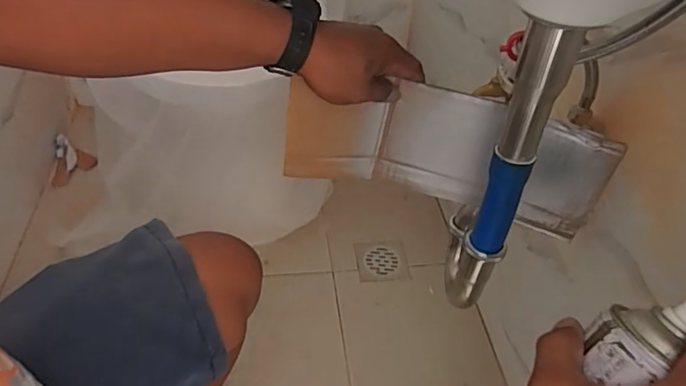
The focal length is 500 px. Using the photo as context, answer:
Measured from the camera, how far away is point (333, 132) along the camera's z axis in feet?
1.71

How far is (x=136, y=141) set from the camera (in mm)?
857

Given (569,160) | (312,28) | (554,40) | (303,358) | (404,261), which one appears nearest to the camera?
(554,40)

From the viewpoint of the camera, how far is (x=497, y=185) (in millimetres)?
444

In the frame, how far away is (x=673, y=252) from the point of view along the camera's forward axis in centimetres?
46.3

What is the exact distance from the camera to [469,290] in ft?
1.71

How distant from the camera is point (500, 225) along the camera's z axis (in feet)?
1.54

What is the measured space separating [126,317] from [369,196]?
73.1 cm

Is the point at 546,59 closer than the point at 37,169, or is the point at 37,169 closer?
the point at 546,59

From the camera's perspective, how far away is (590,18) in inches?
12.09

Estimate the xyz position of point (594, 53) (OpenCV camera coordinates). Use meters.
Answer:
(0.196, -0.109, 0.388)

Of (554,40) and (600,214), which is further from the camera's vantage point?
(600,214)

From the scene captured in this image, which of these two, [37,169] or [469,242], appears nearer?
[469,242]

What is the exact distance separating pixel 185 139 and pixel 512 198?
21.17 inches

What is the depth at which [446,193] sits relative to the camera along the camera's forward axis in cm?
55.6

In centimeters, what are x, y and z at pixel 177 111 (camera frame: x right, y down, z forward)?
(-24.3, -12.0, 73.0)

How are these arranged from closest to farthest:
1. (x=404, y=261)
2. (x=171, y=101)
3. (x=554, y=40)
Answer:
1. (x=554, y=40)
2. (x=171, y=101)
3. (x=404, y=261)

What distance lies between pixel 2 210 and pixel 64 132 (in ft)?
1.14

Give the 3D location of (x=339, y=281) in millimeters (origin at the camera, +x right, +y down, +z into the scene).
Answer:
(-7, 172, 968)

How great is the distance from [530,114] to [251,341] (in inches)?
24.96

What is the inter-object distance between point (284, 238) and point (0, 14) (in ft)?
2.48

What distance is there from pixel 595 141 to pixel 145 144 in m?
0.69

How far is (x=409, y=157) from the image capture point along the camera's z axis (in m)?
0.54
